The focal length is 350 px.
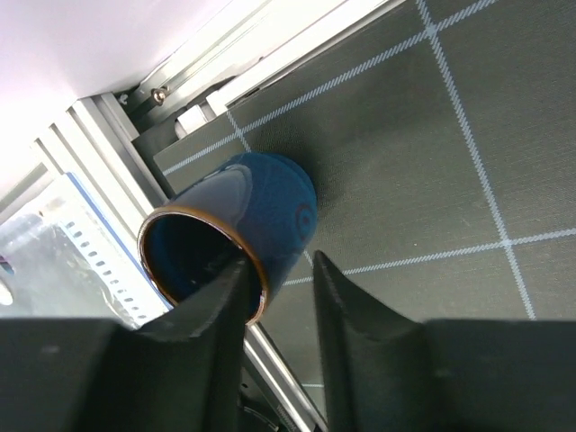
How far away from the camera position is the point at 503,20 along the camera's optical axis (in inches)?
5.11

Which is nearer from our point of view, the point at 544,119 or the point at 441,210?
the point at 544,119

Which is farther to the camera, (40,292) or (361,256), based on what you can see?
(40,292)

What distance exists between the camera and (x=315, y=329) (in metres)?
0.257

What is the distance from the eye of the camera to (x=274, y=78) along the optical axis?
185mm

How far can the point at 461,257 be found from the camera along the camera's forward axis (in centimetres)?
18.2

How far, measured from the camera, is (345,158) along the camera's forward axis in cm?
18.3

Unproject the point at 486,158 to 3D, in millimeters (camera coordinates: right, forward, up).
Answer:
(87, 155, 26)

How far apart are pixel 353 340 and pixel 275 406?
30.5 cm

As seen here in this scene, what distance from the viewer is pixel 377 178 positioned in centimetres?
18.0

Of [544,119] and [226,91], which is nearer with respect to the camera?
[544,119]

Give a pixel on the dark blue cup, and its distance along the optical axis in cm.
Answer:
(247, 211), 14.2 cm

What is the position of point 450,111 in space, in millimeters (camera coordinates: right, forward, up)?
(70, 152, 46)

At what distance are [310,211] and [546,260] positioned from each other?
0.375 ft

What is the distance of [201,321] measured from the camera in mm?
80

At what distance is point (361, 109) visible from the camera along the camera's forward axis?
167 mm

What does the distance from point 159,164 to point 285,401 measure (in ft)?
0.770

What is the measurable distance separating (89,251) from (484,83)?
1.100 ft
